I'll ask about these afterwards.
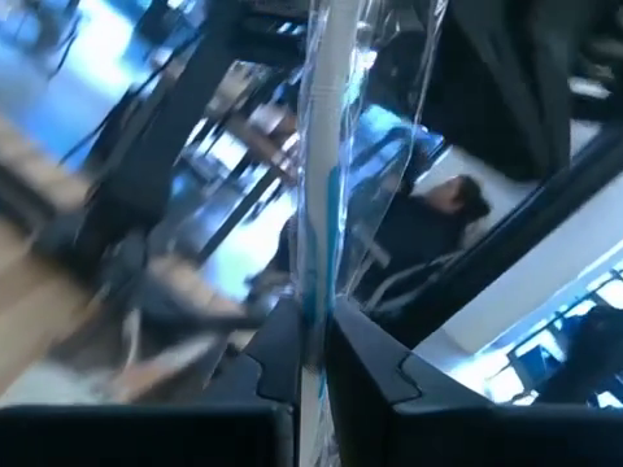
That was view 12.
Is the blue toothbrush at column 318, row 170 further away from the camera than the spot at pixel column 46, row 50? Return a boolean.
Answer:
False
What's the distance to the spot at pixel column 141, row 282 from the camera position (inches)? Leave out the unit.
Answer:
20.9
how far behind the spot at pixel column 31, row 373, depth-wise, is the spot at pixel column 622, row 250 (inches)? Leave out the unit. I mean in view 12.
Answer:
139.2
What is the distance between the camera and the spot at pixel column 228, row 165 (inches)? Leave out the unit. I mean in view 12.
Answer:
104.5
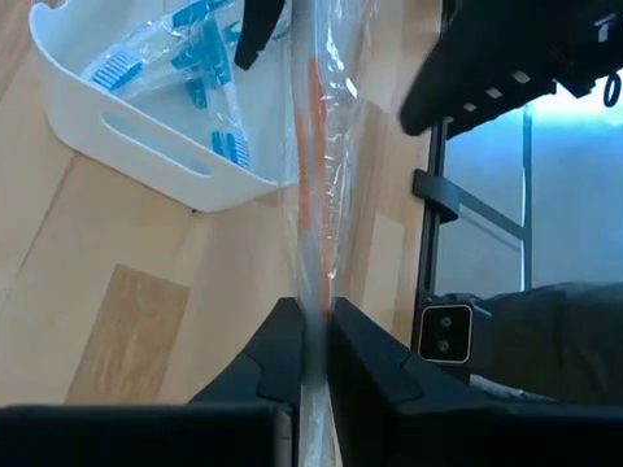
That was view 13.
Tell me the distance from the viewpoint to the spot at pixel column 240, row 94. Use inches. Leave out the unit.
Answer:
11.9
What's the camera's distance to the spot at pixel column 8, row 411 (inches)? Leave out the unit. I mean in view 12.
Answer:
1.3
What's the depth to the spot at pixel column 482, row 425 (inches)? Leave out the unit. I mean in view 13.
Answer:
1.5
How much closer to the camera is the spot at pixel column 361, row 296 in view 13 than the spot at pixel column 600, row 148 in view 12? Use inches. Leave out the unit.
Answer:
3.6
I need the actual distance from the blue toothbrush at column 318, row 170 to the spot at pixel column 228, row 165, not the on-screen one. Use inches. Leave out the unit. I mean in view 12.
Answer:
104.4
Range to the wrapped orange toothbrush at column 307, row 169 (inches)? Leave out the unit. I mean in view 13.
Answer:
4.1
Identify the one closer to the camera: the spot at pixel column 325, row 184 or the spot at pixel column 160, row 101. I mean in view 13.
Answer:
spot at pixel column 325, row 184
